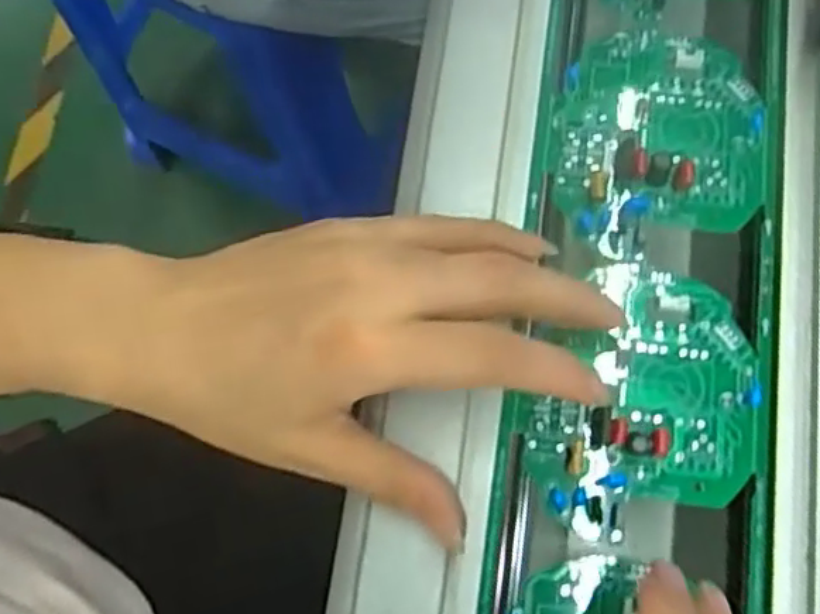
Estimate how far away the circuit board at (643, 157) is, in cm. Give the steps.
Edges: (630, 28), (630, 260)
True size ≈ 9.0 cm
Size in the image = 260 − 28 = 232 px
Focal length ≈ 810 px
Depth = focal length × true size / size in the image = 810 × 9.0 / 232 = 31.4 cm
